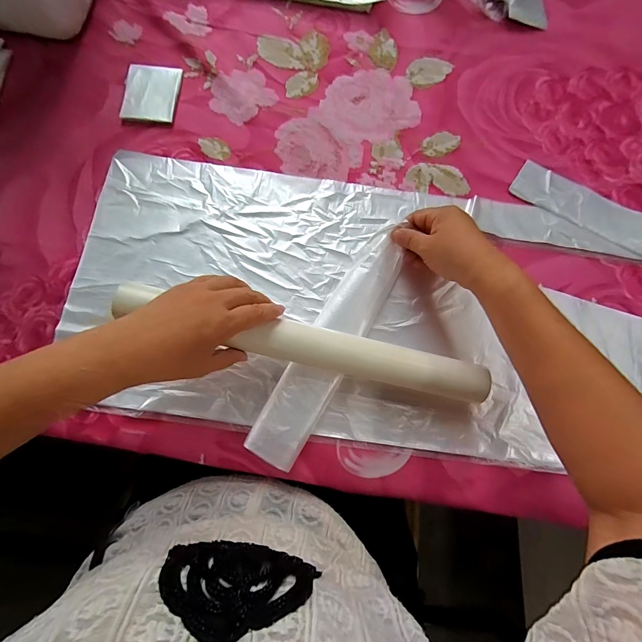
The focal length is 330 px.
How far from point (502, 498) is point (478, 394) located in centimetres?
11.4

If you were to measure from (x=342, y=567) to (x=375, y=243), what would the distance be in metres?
0.309

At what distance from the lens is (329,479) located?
33.5 cm

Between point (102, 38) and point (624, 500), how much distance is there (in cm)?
70.3

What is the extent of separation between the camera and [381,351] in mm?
341

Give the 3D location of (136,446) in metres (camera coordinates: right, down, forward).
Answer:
(-0.189, 0.129, 0.339)

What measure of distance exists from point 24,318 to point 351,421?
365 mm

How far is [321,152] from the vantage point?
0.412 m

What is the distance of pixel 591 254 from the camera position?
0.389 metres

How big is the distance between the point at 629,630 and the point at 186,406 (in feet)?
1.146

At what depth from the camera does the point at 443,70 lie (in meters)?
0.441

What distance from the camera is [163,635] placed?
181 millimetres

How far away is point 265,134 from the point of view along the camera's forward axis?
1.356ft

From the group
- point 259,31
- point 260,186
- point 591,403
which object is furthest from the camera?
point 259,31

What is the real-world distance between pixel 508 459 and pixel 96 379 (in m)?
0.378

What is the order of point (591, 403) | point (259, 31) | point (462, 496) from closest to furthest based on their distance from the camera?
point (591, 403) → point (462, 496) → point (259, 31)

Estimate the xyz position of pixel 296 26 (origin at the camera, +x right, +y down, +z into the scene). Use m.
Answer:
(-0.032, -0.398, 0.447)

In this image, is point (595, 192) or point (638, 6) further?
point (638, 6)

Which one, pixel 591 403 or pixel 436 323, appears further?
pixel 436 323

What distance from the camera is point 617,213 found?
393 mm

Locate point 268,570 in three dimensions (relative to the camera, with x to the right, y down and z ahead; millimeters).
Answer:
(-35, 169, 224)

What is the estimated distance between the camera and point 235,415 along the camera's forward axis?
0.344m

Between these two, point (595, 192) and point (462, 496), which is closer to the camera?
point (462, 496)
